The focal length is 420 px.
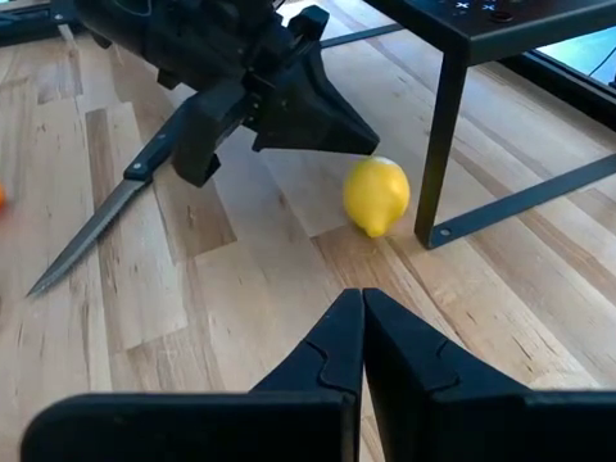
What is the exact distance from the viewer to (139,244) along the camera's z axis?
0.29 m

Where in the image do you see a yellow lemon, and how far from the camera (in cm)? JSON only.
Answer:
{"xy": [374, 196], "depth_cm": 26.0}

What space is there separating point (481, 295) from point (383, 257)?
6.3cm

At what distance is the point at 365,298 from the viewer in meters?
0.10

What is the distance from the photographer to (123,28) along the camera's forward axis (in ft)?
0.84

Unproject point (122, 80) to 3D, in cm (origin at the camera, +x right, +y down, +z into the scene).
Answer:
(-19.7, -16.1, 45.3)

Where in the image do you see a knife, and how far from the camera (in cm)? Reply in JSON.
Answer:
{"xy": [103, 223], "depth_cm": 29.6}

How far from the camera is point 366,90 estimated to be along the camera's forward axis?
0.41 metres

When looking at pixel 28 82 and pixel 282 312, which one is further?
pixel 28 82

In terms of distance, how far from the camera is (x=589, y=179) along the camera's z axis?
0.30 meters

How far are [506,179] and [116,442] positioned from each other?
32.0cm

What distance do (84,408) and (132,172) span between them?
316 mm

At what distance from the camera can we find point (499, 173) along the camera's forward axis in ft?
1.02

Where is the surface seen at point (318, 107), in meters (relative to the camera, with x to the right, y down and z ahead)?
(0.007, -0.078, 0.263)

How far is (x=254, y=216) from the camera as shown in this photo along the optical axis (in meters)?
0.30

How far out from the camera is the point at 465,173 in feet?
1.02

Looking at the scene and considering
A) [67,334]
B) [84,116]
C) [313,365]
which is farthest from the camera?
[84,116]

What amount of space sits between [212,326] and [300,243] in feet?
0.26

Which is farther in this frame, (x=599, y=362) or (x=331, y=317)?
(x=599, y=362)
